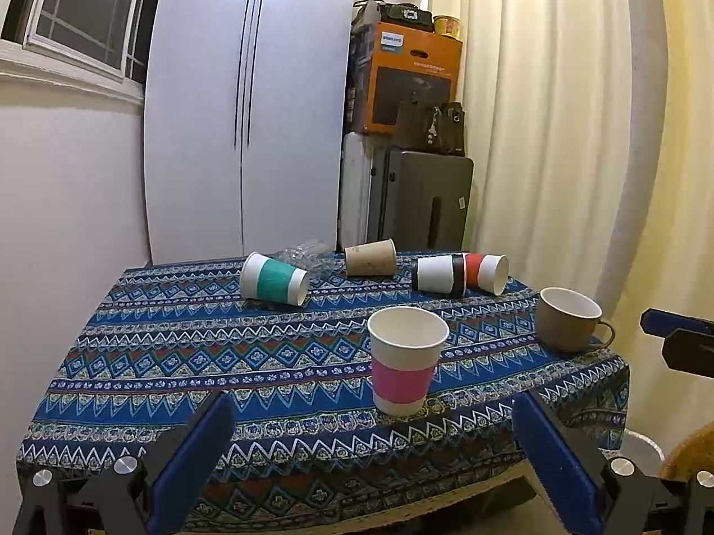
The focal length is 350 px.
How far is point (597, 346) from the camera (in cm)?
46.1
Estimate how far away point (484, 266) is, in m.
0.593
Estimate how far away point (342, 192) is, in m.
1.759
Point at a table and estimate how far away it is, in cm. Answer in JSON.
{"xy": [149, 370], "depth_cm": 34.2}
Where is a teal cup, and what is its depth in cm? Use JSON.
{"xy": [273, 278], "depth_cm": 48.9}
